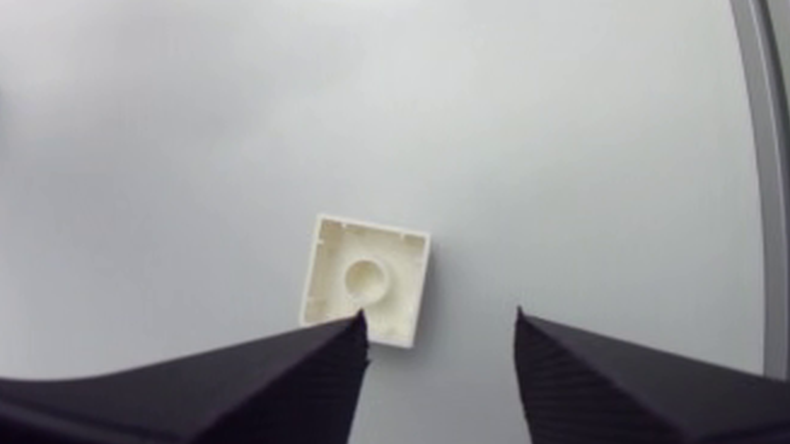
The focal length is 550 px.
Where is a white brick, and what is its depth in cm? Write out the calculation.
Pixel: (366, 281)
Edge pixels: (308, 272), (423, 293)
Size in the image = √((423 - 308)² + (293 - 272)²) = 117 px
Physical size ≈ 3.5 cm
Distance = focal length · physical size / size in the image = 550 · 3.5 / 117 = 16.5 cm
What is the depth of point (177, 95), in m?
0.176
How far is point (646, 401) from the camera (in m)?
0.051
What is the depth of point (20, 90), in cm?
17.8
